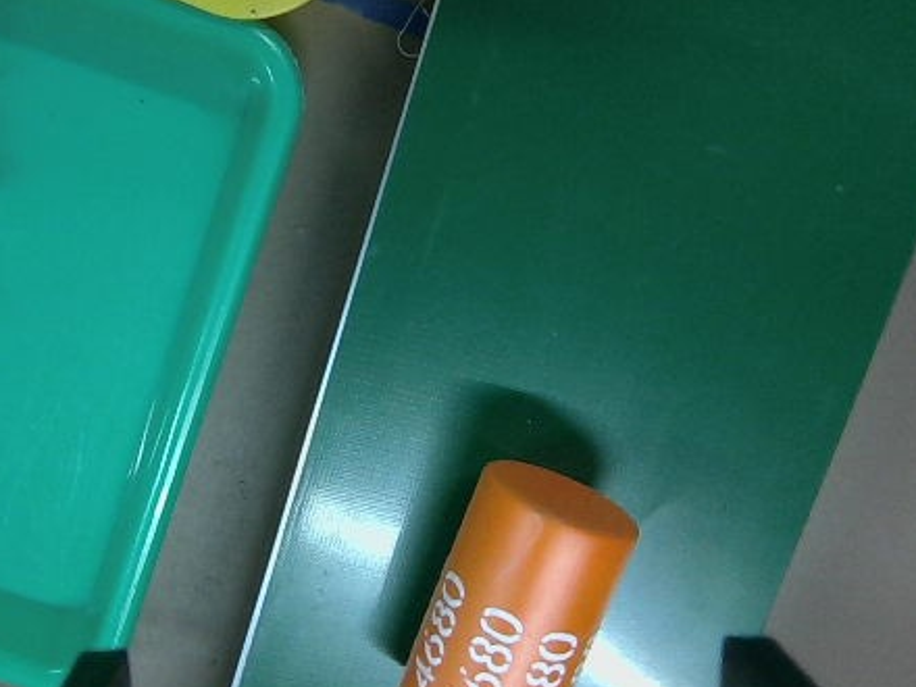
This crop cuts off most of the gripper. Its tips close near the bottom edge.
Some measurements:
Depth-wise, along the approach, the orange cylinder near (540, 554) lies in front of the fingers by 8.9 cm.
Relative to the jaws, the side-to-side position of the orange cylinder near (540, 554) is 3.8 cm right.
